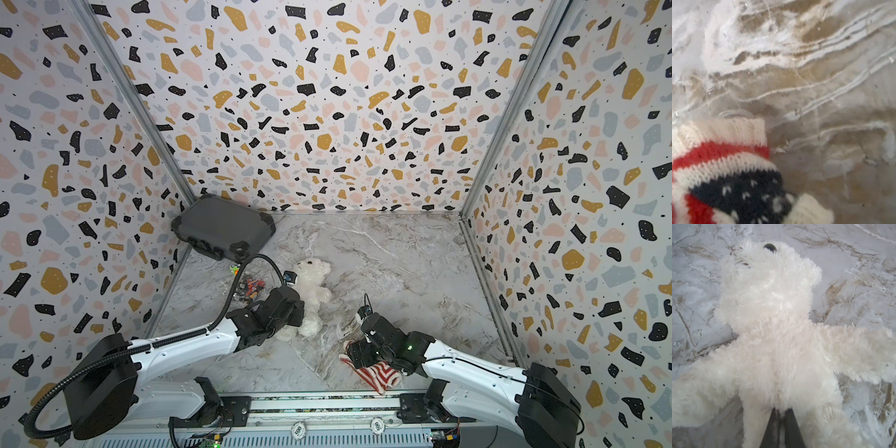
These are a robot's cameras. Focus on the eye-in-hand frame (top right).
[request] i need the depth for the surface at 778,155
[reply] 143 mm
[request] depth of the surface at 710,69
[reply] 148 mm
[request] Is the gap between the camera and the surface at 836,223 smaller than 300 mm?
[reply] yes
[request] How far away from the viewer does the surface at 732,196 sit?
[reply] 103 mm
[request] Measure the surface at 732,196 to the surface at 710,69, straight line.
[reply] 71 mm
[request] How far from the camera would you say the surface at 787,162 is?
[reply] 143 mm
